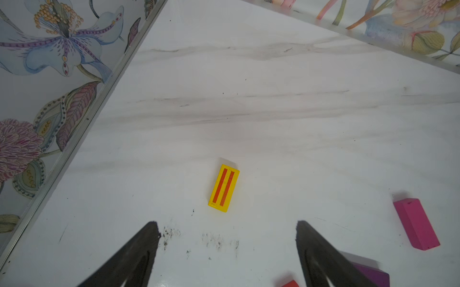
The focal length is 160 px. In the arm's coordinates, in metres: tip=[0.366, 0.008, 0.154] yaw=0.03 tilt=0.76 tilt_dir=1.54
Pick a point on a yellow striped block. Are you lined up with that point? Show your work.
Yellow striped block: at (224, 187)
Where the gripper would land if lowered straight down: (222, 207)
Error right in the picture ≈ 0.003 m
Error up in the picture ≈ 0.025 m
Picture right, in the arm's axes = (cos(yaw), sin(yaw)) = (cos(0.03), sin(0.03)) = (1.000, 0.030)
Picture up, in the arm's axes = (-sin(yaw), cos(yaw)) = (-0.030, 1.000)
Move = error right × picture right + error up × picture up = 0.003 × (1.000, 0.030) + 0.025 × (-0.030, 1.000) = (0.002, 0.025) m
Target = tip + move = (0.366, 0.008) + (0.002, 0.025) = (0.368, 0.033) m
Distance to move = √(0.002² + 0.025²) = 0.025 m
Lined up (within 0.02 m)? 0.025 ≥ 0.02, so no
